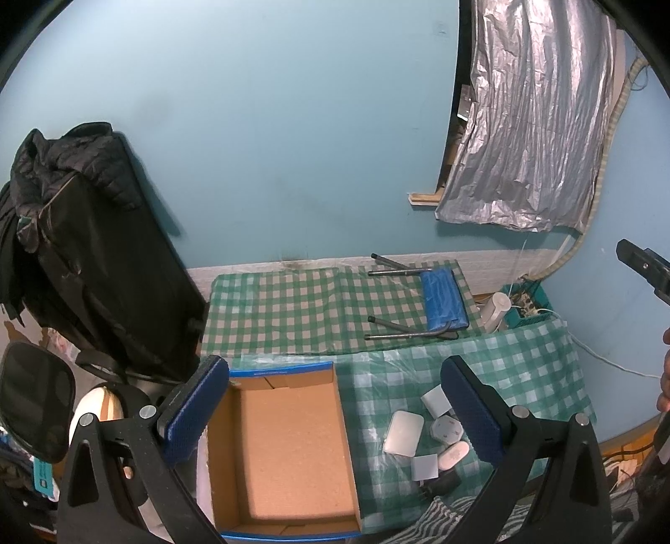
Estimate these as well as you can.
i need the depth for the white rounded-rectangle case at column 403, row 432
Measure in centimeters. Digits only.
40.0
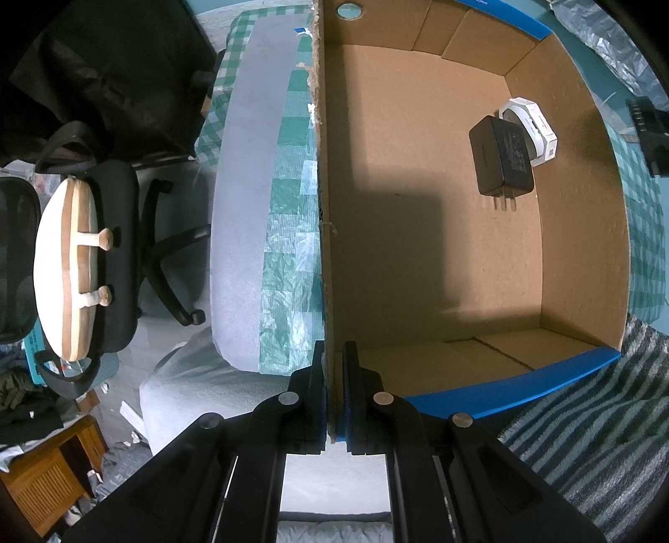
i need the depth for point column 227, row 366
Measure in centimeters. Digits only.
57.5
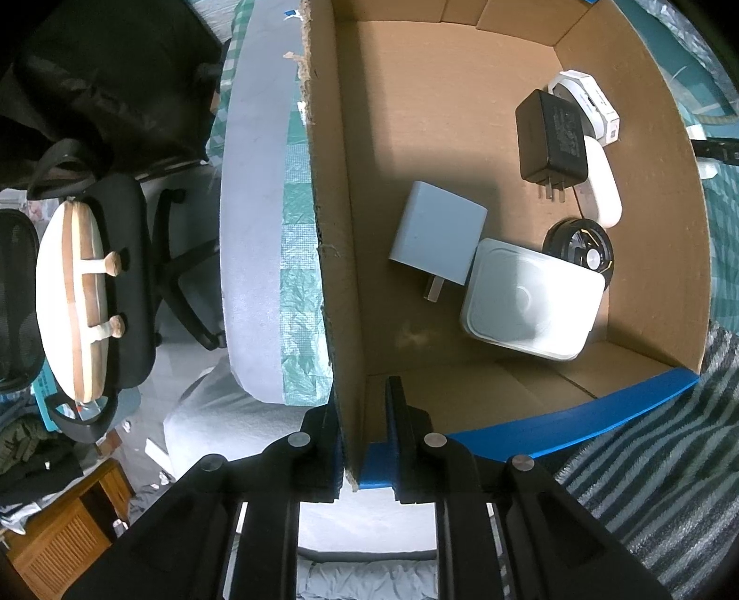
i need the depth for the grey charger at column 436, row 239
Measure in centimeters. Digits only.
15.6
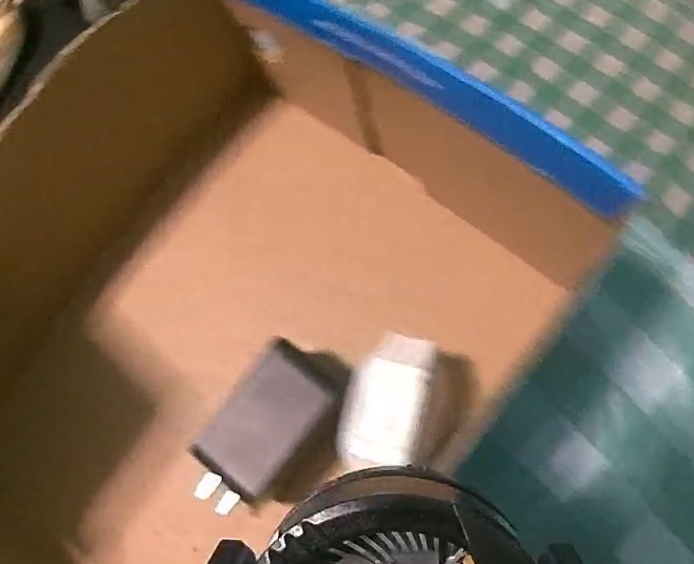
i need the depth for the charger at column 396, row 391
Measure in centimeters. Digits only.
21.4
